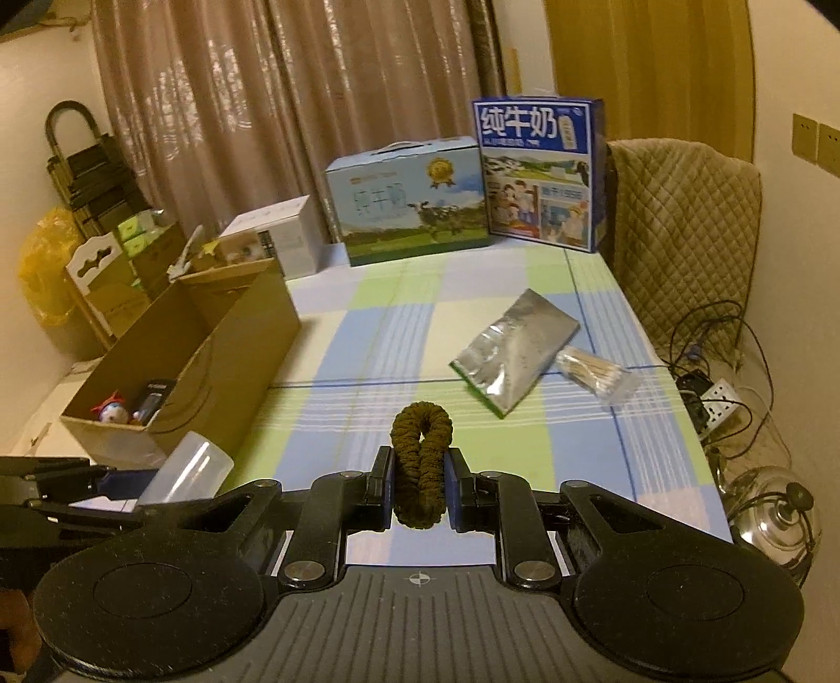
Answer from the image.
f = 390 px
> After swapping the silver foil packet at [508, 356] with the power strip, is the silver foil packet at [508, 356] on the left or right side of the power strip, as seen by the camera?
right
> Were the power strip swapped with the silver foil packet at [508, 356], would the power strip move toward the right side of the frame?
no
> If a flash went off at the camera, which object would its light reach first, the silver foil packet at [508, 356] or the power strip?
the silver foil packet
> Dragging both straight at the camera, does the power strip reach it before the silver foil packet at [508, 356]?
no
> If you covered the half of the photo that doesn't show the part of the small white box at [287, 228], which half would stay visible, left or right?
left
